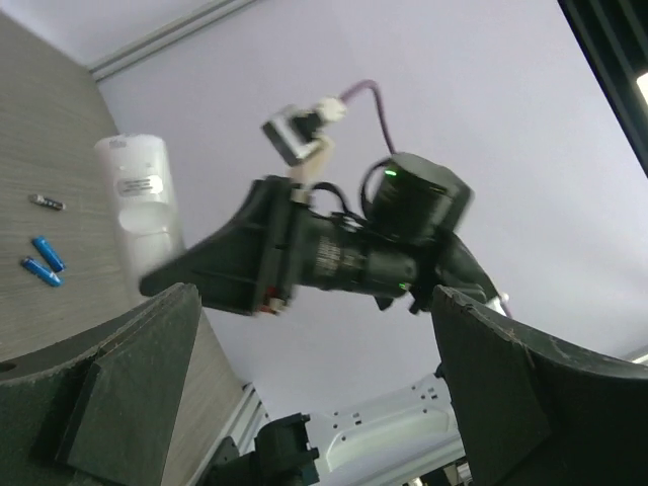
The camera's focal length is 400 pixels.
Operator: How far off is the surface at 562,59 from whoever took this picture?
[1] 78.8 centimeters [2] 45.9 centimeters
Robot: 1
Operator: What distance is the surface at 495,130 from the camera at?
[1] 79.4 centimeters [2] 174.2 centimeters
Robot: 1
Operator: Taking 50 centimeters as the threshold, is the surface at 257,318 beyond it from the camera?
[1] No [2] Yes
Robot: 2
